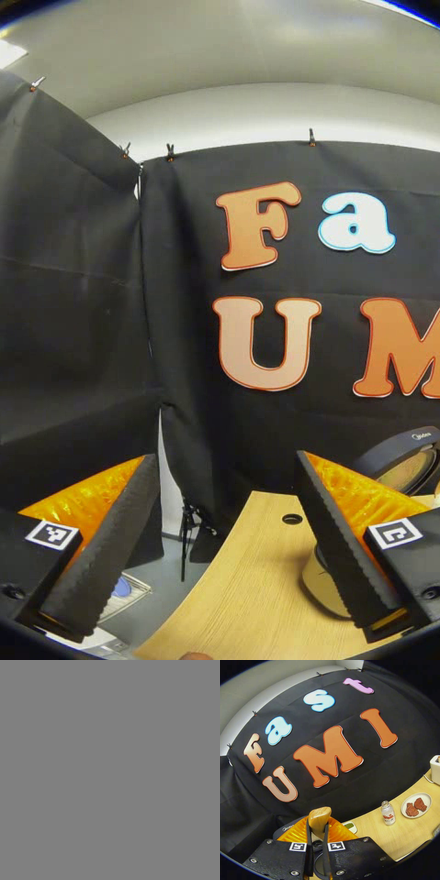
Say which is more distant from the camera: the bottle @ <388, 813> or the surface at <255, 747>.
The surface at <255, 747> is further.
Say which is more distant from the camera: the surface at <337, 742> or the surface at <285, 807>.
The surface at <285, 807> is further.
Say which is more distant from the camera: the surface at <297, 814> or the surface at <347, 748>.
The surface at <297, 814> is further.
